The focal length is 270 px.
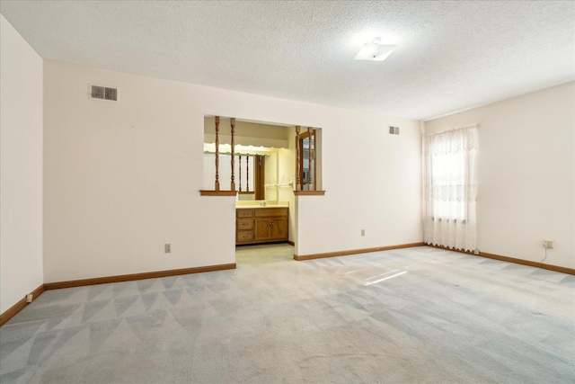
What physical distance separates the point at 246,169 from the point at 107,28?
3955mm

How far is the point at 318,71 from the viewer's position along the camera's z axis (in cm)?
324

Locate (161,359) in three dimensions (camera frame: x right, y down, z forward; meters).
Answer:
(-0.81, 1.07, 1.72)

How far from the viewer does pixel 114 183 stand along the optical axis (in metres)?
3.25

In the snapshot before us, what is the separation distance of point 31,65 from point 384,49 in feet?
11.6

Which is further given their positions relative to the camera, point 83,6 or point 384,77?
point 384,77

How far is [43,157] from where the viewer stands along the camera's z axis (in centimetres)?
295

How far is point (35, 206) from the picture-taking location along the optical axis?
2779 mm

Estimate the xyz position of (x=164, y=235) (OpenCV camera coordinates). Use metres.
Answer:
(-1.60, 0.56, 3.47)

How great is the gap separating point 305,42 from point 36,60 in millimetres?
2837

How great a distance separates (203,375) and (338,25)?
2.81 metres

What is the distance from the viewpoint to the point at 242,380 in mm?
1513

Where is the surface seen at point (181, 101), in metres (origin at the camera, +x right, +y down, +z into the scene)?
(-1.42, -1.22, 3.59)

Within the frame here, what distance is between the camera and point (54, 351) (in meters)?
1.80

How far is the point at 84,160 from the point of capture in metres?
3.13

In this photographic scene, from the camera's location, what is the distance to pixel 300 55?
2.86 metres

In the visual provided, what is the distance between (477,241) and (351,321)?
12.0ft

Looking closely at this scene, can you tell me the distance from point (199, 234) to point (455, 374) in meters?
3.08

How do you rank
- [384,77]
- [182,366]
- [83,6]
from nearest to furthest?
[182,366]
[83,6]
[384,77]

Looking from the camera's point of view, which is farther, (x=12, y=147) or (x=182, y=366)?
(x=12, y=147)

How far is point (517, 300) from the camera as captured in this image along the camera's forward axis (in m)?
2.66

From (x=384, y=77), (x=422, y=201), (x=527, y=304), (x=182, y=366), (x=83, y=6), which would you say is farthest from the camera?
(x=422, y=201)

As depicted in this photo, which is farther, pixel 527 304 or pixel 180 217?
pixel 180 217
